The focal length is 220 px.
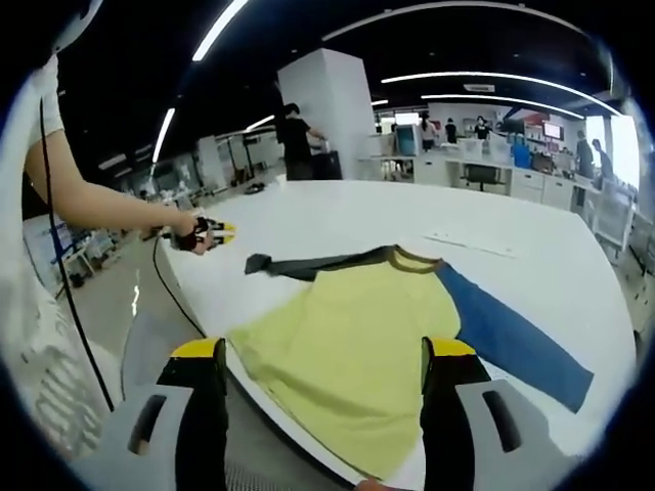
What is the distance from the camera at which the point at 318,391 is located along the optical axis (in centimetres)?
24.8

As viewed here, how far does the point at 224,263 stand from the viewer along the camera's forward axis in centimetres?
65.9

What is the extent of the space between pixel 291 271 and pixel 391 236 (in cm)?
31.0

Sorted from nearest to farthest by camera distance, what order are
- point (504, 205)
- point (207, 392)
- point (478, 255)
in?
point (207, 392), point (478, 255), point (504, 205)

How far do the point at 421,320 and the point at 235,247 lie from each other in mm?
666

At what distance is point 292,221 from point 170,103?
13.784 feet

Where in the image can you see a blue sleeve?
(512,339)

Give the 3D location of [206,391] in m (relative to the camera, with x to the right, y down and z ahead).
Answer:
(-0.048, 0.060, 0.065)

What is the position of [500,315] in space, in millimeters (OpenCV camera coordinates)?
(320, 125, 277)

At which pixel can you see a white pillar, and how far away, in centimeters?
(328, 113), 265.5 centimeters

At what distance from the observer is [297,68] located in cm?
251.3

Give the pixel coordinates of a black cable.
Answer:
[174, 299]

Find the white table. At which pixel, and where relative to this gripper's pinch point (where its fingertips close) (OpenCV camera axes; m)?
(337, 216), offset (0.045, -0.173, 0.723)

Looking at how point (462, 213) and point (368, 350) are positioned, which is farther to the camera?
point (462, 213)

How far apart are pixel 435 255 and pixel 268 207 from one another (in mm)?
934

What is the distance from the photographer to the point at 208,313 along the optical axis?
444 millimetres

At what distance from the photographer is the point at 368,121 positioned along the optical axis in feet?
10.077

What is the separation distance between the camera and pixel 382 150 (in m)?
2.500

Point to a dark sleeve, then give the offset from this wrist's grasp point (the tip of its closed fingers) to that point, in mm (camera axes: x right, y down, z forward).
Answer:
(297, 268), offset (-77, 2, 423)

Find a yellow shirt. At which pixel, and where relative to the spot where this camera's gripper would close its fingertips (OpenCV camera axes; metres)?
[359, 339], offset (0.048, 0.095, 0.195)

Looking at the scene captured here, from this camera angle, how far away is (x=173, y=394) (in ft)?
0.188

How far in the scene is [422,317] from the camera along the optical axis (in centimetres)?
33.2
